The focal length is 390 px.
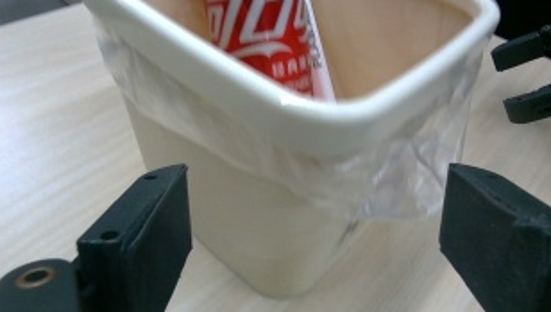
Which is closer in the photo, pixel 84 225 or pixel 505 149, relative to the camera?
pixel 84 225

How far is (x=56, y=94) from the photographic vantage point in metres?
0.340

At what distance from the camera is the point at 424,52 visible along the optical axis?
236 mm

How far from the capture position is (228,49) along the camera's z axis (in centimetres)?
21.3

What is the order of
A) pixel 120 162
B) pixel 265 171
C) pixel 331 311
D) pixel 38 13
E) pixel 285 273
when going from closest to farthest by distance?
1. pixel 265 171
2. pixel 285 273
3. pixel 331 311
4. pixel 120 162
5. pixel 38 13

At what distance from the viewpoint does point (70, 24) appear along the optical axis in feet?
1.383

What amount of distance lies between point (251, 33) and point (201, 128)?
2.89 inches

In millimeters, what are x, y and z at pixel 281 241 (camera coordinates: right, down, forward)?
(3, 40, 183)

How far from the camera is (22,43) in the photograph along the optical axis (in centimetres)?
38.8

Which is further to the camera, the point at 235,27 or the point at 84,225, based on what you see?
the point at 84,225

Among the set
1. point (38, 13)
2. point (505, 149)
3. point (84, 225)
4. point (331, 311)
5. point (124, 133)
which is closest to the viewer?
point (331, 311)

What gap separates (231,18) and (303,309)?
168mm

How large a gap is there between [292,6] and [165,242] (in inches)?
6.35

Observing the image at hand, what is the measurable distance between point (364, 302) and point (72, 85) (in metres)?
0.302

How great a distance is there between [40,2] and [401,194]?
79.79 inches

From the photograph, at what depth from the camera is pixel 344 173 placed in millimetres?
136

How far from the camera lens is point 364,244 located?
0.260 meters

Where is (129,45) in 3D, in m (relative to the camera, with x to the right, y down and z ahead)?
(-0.060, -0.045, 0.162)

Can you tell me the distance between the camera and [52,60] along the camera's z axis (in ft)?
1.229

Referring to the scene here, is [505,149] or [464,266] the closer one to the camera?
[464,266]

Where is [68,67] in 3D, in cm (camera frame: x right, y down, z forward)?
(-19.3, -8.3, 36.9)

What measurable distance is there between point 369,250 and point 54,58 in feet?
1.103

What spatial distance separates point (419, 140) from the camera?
0.174 meters
